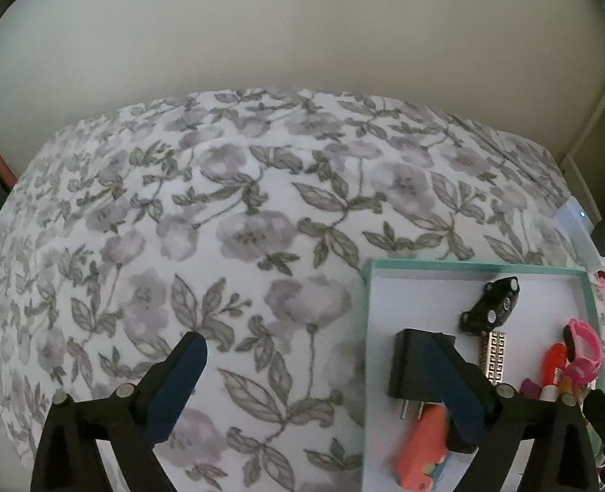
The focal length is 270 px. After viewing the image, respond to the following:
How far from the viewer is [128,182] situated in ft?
0.996

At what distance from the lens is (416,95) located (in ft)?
1.258

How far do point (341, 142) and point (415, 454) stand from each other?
328 mm

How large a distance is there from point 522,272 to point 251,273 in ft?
0.868

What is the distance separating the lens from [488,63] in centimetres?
28.5

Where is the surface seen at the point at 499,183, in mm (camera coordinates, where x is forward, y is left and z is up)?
(275, -261, 88)

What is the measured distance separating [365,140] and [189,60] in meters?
0.374

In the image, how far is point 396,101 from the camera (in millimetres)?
364

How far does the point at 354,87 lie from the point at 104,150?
18.05 inches

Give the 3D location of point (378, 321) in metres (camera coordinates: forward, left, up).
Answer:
(0.200, -0.060, -0.060)

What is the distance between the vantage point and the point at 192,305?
21.6 cm

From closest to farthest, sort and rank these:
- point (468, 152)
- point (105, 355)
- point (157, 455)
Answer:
point (157, 455) → point (105, 355) → point (468, 152)

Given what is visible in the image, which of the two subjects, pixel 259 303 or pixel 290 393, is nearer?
pixel 290 393

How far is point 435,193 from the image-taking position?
0.262 meters

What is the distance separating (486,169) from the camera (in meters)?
0.288

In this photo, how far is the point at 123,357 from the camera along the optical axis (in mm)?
192

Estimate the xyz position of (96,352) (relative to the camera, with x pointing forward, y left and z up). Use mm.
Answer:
(192, 211, -103)

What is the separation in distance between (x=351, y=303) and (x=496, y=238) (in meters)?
0.185

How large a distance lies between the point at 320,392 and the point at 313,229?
5.65 inches

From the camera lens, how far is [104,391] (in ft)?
0.568

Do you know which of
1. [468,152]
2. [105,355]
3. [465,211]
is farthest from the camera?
[468,152]

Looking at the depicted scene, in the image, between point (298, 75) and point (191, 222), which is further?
point (298, 75)

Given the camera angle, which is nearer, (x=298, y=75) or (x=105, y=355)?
(x=105, y=355)
